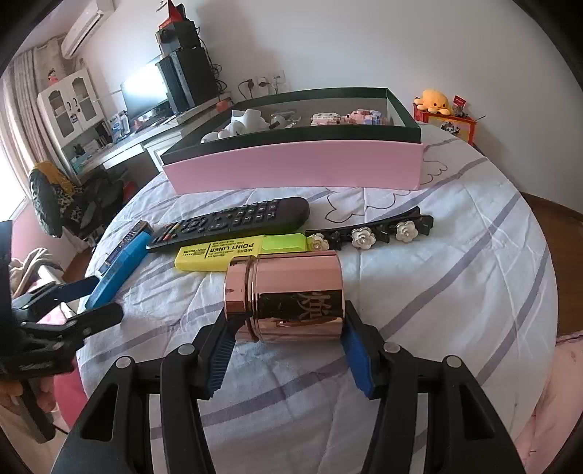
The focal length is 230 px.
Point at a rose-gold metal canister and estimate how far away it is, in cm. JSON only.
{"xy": [288, 296], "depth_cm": 9.1}
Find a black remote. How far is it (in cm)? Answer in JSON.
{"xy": [276, 216], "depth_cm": 16.4}
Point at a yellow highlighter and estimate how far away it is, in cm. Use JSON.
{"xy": [213, 255], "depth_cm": 15.2}
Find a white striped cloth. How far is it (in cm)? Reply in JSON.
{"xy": [470, 290], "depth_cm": 10.0}
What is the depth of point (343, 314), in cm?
8.9
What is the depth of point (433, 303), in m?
0.103
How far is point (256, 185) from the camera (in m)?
0.221
